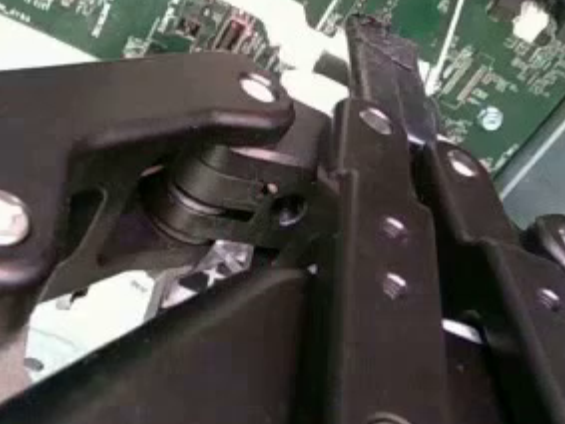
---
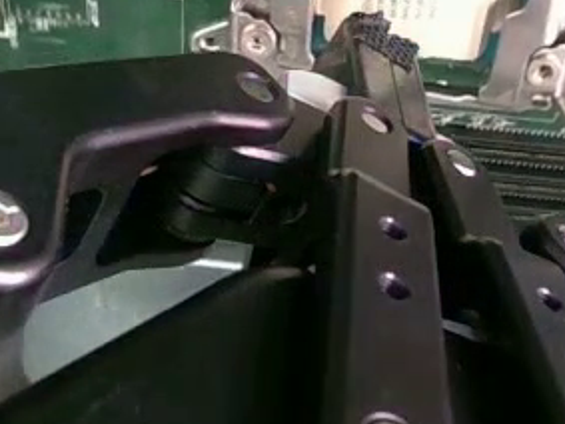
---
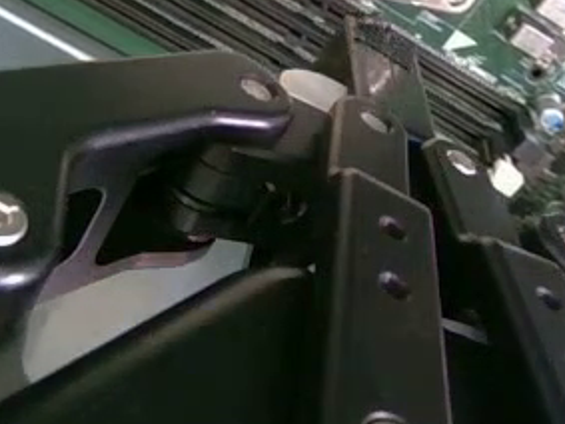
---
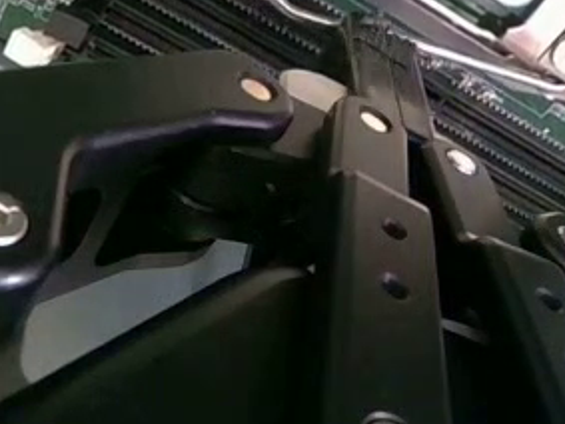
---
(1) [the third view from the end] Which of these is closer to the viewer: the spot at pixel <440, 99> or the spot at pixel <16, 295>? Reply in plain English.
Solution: The nearer to the camera, of the spot at pixel <440, 99> and the spot at pixel <16, 295>, is the spot at pixel <16, 295>.
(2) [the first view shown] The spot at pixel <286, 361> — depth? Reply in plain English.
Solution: The camera sees the spot at pixel <286, 361> at a depth of 7.9 centimeters.
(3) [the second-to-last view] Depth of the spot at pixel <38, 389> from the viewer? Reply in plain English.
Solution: The spot at pixel <38, 389> has a depth from the camera of 6.9 centimeters.
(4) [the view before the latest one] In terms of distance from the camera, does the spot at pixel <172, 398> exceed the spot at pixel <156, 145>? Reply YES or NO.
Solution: NO.
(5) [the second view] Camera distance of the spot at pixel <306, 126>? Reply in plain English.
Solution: The spot at pixel <306, 126> lies at roughly 12.4 centimeters from the camera.
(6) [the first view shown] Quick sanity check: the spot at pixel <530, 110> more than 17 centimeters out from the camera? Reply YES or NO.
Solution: YES.
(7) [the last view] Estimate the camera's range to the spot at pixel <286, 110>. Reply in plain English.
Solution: Relative to the camera, the spot at pixel <286, 110> sits at a depth of 11.7 centimeters.
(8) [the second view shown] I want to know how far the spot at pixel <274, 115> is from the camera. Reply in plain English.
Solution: The z-distance from the camera to the spot at pixel <274, 115> is 11.3 centimeters.
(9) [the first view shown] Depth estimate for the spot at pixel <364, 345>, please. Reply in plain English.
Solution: Measured from the camera, the spot at pixel <364, 345> is 7.6 centimeters away.
